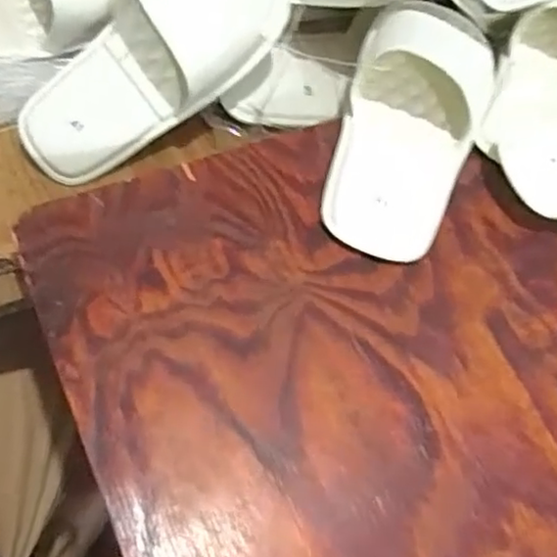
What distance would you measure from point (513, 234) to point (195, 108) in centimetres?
24.8

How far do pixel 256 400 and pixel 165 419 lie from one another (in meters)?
0.054

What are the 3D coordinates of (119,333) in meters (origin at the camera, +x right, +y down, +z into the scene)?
(-0.097, 0.032, 0.382)

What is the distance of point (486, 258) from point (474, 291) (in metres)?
0.030

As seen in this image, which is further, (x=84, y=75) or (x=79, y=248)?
(x=84, y=75)

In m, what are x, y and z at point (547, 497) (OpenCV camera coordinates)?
(0.148, 0.123, 0.391)

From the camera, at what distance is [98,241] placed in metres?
0.410

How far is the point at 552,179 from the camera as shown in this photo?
0.482 m

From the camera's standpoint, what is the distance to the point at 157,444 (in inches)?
14.02

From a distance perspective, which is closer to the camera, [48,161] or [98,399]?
[98,399]

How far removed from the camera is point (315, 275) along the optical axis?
1.403 ft

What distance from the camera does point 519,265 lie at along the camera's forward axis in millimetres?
468

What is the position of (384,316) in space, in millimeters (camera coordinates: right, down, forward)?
(64, 23, 424)

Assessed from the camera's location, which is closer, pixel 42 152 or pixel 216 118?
pixel 42 152

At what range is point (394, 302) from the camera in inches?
16.92

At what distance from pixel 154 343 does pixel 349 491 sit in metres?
0.138

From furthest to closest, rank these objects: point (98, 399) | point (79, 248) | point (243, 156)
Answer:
point (243, 156) > point (79, 248) > point (98, 399)

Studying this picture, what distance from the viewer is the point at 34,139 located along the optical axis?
0.471 meters

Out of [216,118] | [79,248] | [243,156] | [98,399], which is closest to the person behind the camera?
[98,399]

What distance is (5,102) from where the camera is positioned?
0.494m

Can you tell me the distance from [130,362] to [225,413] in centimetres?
6.2

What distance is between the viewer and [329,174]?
18.19 inches

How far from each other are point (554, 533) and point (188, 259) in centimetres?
26.1
